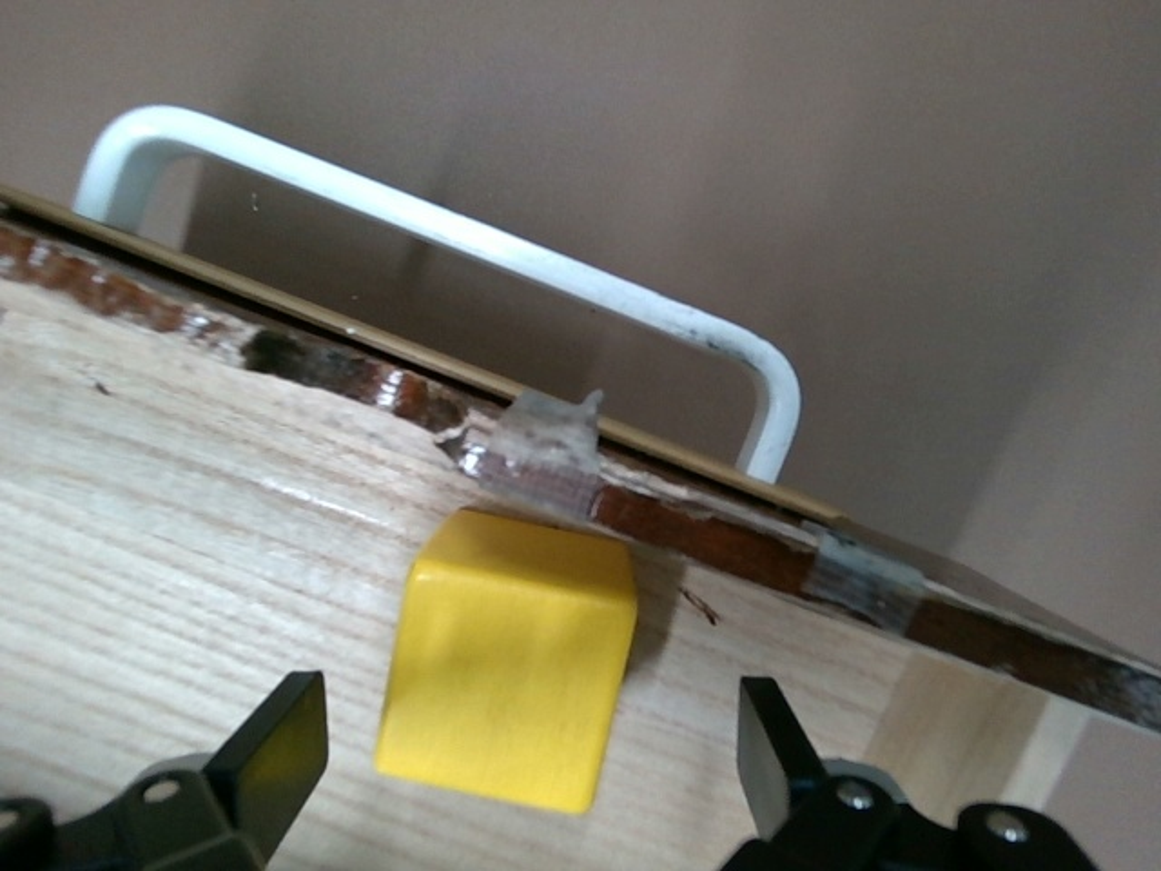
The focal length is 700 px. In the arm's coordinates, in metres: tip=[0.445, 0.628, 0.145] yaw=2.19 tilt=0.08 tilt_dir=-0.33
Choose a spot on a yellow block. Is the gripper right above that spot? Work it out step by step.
Yellow block: pixel (517, 616)
Going straight down, the gripper lands at: (538, 693)
Offset right in the image: about -0.001 m
Offset up in the image: about 0.026 m
Image right, in the arm's axes = (cos(yaw), sin(yaw)) = (cos(2.19), sin(2.19)) = (-0.580, 0.814)
Image up, in the arm's axes = (-sin(yaw), cos(yaw)) = (-0.814, -0.580)
Move = offset right * image right + offset up * image up = -0.001 * (-0.580, 0.814) + 0.026 * (-0.814, -0.580) = (-0.021, -0.016) m
New position = tip + move = (0.445, 0.628) + (-0.021, -0.016) = (0.424, 0.612) m
Length of the move = sqrt((-0.021)^2 + (-0.016)^2) = 0.026 m
Lined up (within 0.02 m)? 0.026 >= 0.02, so no
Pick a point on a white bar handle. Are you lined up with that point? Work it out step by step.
White bar handle: pixel (135, 149)
Going straight down, the gripper lands at: (538, 693)
Offset right in the image: about -0.086 m
Offset up in the image: about 0.124 m
Image right, in the arm's axes = (cos(yaw), sin(yaw)) = (cos(2.19), sin(2.19)) = (-0.580, 0.814)
Image up, in the arm's axes = (-sin(yaw), cos(yaw)) = (-0.814, -0.580)
Move = offset right * image right + offset up * image up = -0.086 * (-0.580, 0.814) + 0.124 * (-0.814, -0.580) = (-0.051, -0.142) m
New position = tip + move = (0.445, 0.628) + (-0.051, -0.142) = (0.394, 0.486) m
Length of the move = sqrt((-0.051)^2 + (-0.142)^2) = 0.151 m
Lined up (within 0.02 m)? 0.151 >= 0.02, so no
